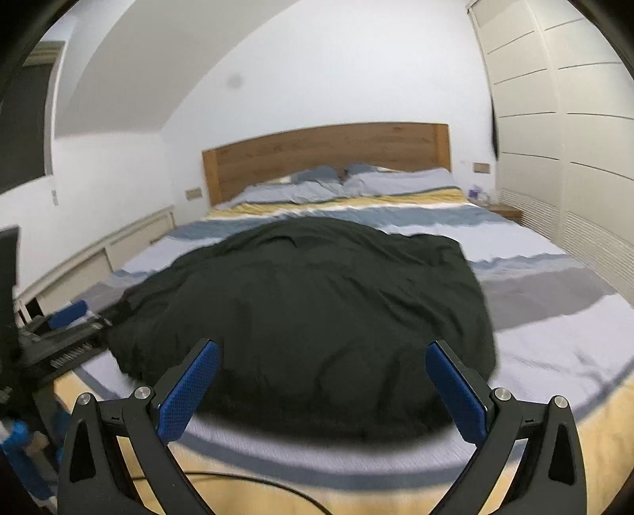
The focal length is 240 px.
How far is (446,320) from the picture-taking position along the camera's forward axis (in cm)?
20.3

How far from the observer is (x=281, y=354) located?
7.73 inches

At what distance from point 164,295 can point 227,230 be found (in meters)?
0.795

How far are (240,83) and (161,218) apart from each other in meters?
1.290

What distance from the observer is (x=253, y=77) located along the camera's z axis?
4.481ft

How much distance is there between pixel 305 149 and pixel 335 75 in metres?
0.632

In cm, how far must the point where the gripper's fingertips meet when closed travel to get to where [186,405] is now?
7.9

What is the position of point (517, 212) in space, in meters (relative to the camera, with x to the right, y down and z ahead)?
(1.353, -0.409, 1.275)

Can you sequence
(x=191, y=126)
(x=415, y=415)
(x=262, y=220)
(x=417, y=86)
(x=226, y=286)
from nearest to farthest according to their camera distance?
(x=415, y=415) → (x=226, y=286) → (x=262, y=220) → (x=417, y=86) → (x=191, y=126)

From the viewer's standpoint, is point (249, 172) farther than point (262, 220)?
Yes

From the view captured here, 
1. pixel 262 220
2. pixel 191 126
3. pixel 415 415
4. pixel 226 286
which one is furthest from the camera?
pixel 191 126

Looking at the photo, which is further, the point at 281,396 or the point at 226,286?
the point at 226,286

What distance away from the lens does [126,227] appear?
52.37 inches

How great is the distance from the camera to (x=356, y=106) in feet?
4.668

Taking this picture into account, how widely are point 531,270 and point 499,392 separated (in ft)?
1.914

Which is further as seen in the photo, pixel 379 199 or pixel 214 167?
pixel 214 167

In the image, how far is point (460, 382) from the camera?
0.074 m

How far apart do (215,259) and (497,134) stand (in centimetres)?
212.8

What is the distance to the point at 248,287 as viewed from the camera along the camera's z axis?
0.253 metres

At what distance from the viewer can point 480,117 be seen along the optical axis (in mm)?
1314

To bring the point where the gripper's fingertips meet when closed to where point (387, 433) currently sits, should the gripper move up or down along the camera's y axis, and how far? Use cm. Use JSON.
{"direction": "down", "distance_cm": 10.1}

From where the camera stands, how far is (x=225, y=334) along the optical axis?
0.212m

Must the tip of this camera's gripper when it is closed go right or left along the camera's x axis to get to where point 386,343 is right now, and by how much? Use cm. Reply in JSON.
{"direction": "right", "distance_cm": 5.3}

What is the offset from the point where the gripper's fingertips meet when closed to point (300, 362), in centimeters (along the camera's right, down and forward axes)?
(-2.0, 3.9, 6.3)

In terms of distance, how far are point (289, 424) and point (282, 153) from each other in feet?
5.644

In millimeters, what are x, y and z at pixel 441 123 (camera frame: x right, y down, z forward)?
(863, -1081, 1394)

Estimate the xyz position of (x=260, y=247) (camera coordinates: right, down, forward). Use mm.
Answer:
(-97, -38, 367)
